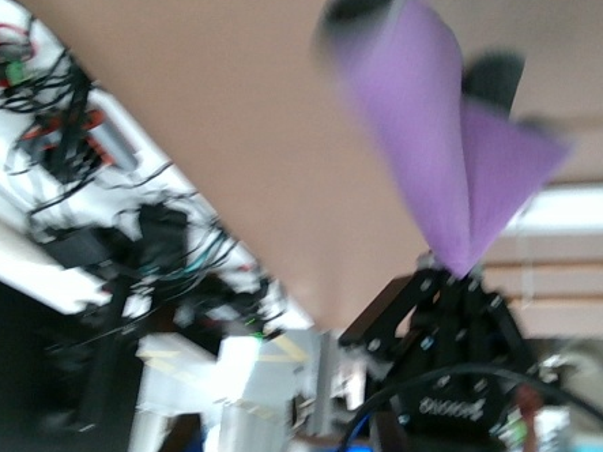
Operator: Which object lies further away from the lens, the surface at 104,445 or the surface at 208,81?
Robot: The surface at 104,445
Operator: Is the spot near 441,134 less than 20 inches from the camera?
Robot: Yes
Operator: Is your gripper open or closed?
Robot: Open, with its tips apart.
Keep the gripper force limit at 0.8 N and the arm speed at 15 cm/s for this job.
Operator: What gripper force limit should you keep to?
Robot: 0.8 N
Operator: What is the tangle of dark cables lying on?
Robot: The cables are lying on a white surface.
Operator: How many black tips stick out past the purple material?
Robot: Two black tips stick out.
